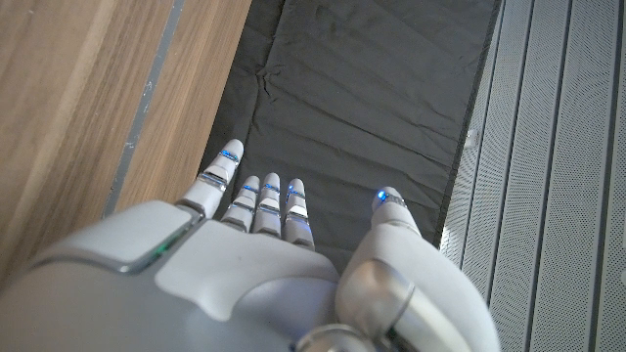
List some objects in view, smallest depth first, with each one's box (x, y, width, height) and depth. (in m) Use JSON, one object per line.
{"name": "brown wooden panel", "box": [116, 0, 134, 209], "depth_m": 0.326}
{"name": "black fabric sheet", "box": [201, 0, 294, 271], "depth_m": 0.716}
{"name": "perforated grey metal panel", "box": [490, 0, 79, 351], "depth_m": 1.130}
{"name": "perforated grey metal panel", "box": [462, 0, 70, 299], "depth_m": 1.381}
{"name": "perforated grey metal panel", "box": [440, 7, 62, 260], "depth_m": 1.519}

